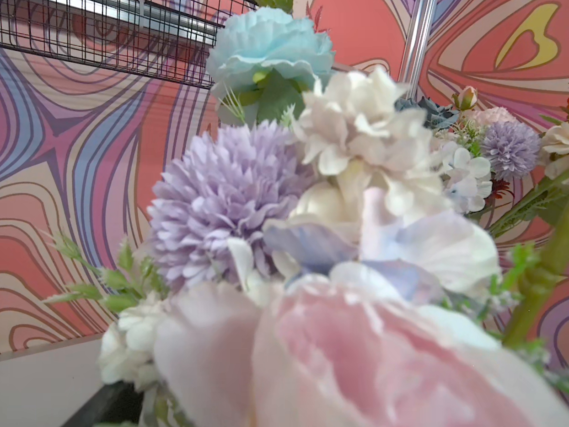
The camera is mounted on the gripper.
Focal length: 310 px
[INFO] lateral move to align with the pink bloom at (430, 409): Right 2.2cm.
